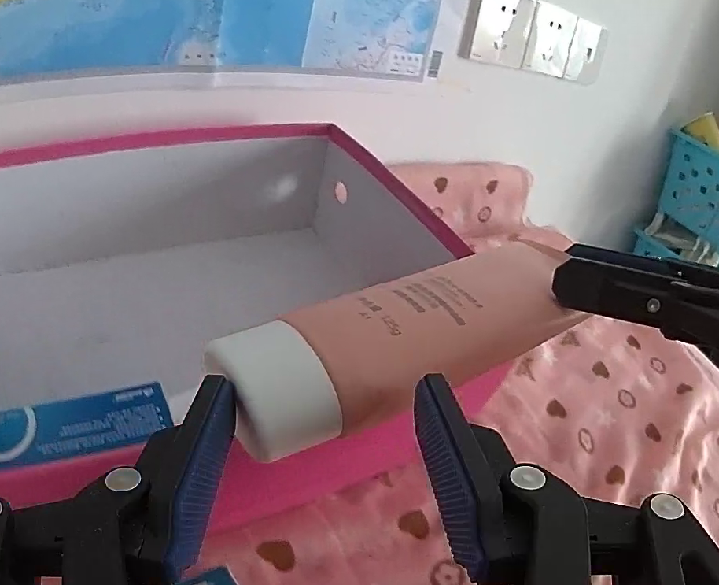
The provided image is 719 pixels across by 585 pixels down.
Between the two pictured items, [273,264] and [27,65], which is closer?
[27,65]

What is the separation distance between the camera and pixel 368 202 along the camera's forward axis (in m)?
0.350

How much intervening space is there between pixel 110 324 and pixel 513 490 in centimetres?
29.2

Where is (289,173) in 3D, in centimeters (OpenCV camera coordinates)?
(-5.6, -9.4, 37.6)

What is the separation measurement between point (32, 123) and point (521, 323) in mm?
339

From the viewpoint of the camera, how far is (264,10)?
313mm

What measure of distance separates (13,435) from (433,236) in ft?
0.871

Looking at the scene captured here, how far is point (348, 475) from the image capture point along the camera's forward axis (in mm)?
241

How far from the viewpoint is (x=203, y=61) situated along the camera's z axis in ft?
1.038

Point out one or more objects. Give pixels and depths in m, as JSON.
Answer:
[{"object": "white cap", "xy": [277, 390], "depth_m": 0.118}, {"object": "open pink box", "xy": [273, 491], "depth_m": 0.208}, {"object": "blue packet", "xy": [82, 425], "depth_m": 0.208}]

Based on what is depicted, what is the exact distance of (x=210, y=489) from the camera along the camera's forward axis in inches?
3.46

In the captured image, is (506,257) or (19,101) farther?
(19,101)

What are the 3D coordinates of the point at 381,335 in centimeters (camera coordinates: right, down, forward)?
(0.6, 1.2, 13.9)

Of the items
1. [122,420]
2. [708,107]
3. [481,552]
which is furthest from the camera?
[708,107]

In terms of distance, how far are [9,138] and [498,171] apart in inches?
19.05

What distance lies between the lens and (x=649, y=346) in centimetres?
40.9

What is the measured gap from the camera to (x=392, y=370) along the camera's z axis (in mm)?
135

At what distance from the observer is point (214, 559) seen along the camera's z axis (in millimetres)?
204
